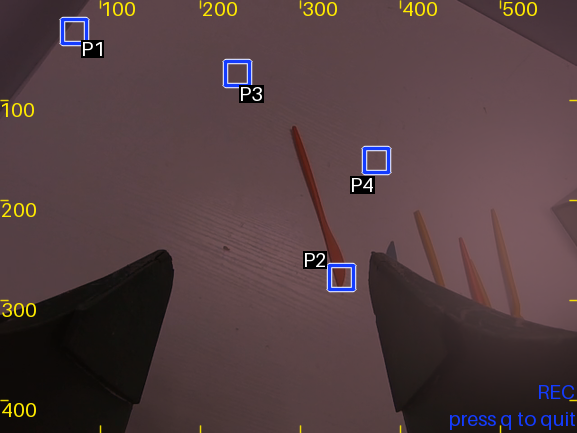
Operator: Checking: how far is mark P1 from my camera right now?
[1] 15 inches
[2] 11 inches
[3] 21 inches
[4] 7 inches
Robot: 1
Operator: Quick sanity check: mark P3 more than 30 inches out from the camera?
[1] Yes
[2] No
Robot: 2
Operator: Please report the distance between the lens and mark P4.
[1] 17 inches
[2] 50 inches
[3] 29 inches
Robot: 1
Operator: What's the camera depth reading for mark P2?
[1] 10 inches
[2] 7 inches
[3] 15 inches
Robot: 3
